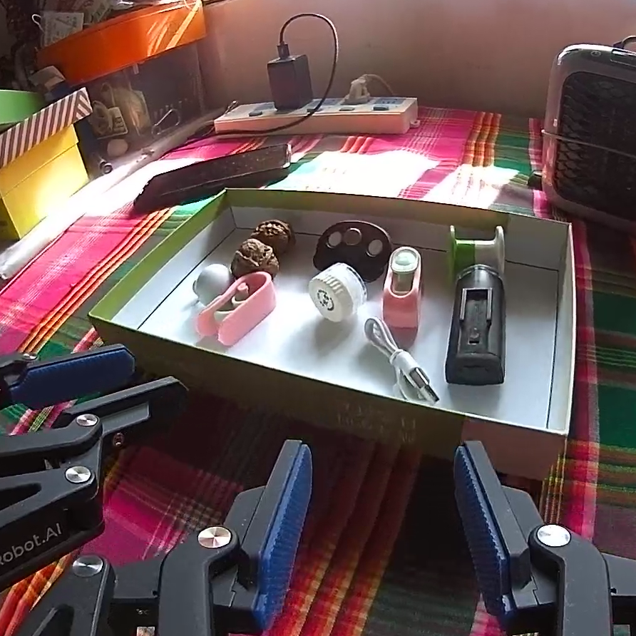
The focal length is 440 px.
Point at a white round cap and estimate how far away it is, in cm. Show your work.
Position in the image: (336, 291)
Edges: (315, 307), (360, 277)
Apparent size = sqrt((360 - 315)^2 + (307 - 277)^2) = 54 px
Physical size ≈ 2.9 cm
Depth = focal length * physical size / apparent size = 440 * 2.9 / 54 = 23.6 cm
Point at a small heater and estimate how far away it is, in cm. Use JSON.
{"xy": [624, 120], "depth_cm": 22.7}
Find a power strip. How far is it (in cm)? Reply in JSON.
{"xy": [383, 113], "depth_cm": 43.1}
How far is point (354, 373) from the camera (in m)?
0.21
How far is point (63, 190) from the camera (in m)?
0.44
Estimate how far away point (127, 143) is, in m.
0.53
